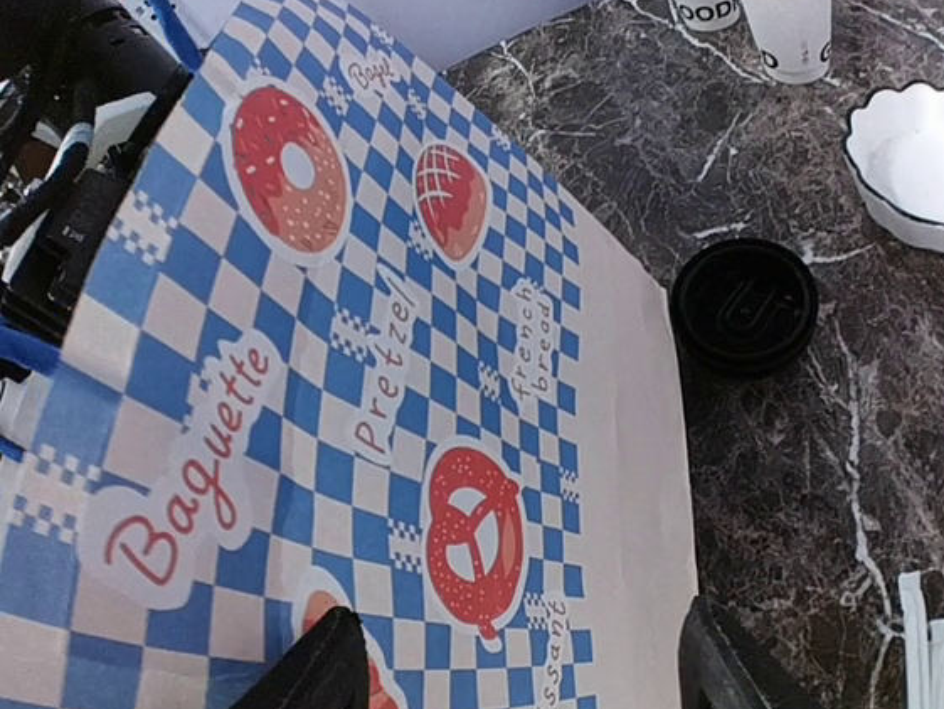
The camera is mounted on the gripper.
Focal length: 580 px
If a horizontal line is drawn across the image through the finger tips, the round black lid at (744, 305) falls above it.
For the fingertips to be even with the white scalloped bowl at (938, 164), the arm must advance 28.9 cm.
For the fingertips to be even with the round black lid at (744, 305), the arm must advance 24.9 cm.
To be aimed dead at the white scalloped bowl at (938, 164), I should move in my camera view up.
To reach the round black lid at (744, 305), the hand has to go right.
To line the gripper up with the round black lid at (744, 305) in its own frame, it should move 13.3 cm to the right and 3.4 cm down.
